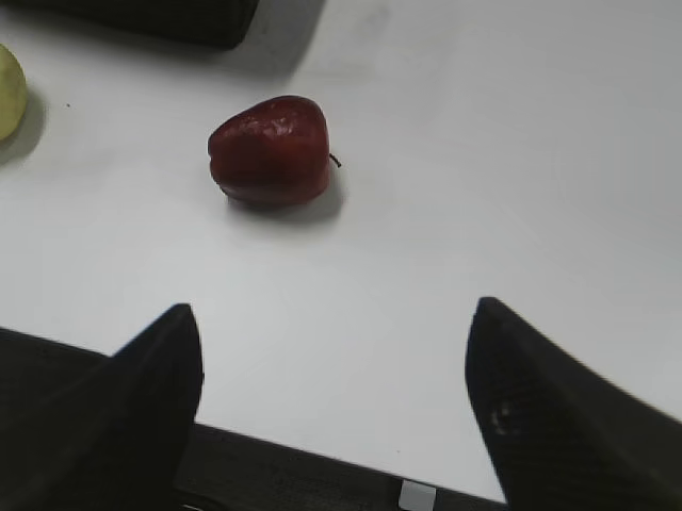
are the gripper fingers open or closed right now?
The gripper fingers are open, with a wide gap between them.
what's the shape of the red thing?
rounded, tapering toward one end
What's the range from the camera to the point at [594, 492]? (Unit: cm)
6.8 cm
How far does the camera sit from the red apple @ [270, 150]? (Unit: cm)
32.1 cm
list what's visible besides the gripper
red apple, part of a yellowish round object, dark object at the top, white tabletop
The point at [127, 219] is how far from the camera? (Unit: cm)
36.1 cm
